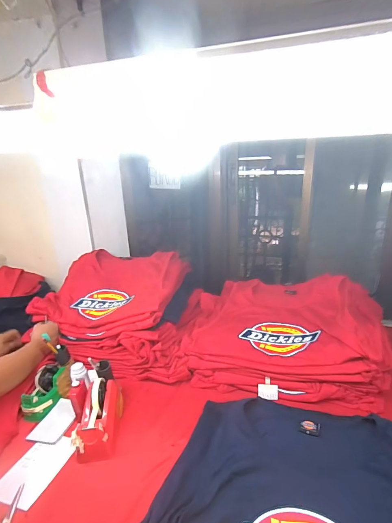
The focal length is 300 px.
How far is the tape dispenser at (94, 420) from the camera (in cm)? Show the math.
Edges: (101, 378), (82, 463)
Real size ≈ 21.0 cm
Size in the image = √((101 - 82)² + (463 - 378)²) = 87 px
Distance from the camera = focal length · real size / size in the image = 300 · 21.0 / 87 = 72.4 cm
